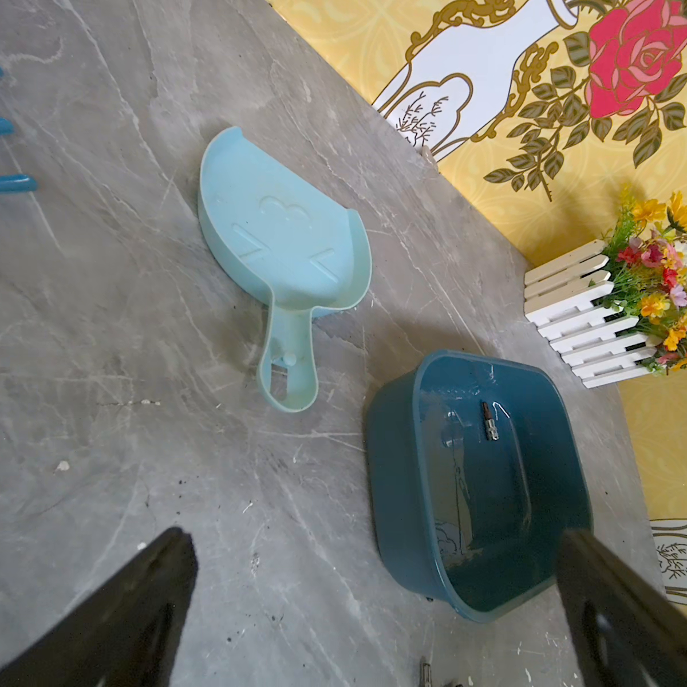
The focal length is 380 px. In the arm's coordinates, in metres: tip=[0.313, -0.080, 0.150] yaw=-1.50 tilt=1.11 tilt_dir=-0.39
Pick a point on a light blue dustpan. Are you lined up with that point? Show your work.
Light blue dustpan: pixel (284, 237)
Spot straight below the gripper: (175, 543)
Gap right in the picture ≈ 0.038 m
Gap up in the picture ≈ 0.202 m
Picture right, in the arm's axes = (cos(yaw), sin(yaw)) = (cos(-1.50), sin(-1.50)) = (0.071, -0.997)
Picture up, in the arm's axes = (-sin(yaw), cos(yaw)) = (0.997, 0.071)
Move = gap right · picture right + gap up · picture up = 0.038 · (0.071, -0.997) + 0.202 · (0.997, 0.071) = (0.204, -0.024) m
Goal = tip + move = (0.313, -0.080) + (0.204, -0.024) = (0.517, -0.104) m
Length of the move = √(0.204² + (-0.024)²) = 0.205 m
Lined up (within 0.02 m)? 0.205 ≥ 0.02, so no
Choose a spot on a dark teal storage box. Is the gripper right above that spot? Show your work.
Dark teal storage box: pixel (476, 502)
Spot straight below the gripper: (175, 543)
Gap right in the picture ≈ 0.265 m
Gap up in the picture ≈ 0.030 m
Picture right, in the arm's axes = (cos(yaw), sin(yaw)) = (cos(-1.50), sin(-1.50)) = (0.071, -0.997)
Picture up, in the arm's axes = (-sin(yaw), cos(yaw)) = (0.997, 0.071)
Move = gap right · picture right + gap up · picture up = 0.265 · (0.071, -0.997) + 0.030 · (0.997, 0.071) = (0.049, -0.262) m
Goal = tip + move = (0.313, -0.080) + (0.049, -0.262) = (0.362, -0.342) m
Length of the move = √(0.049² + (-0.262)²) = 0.267 m
Lined up (within 0.02 m)? 0.267 ≥ 0.02, so no
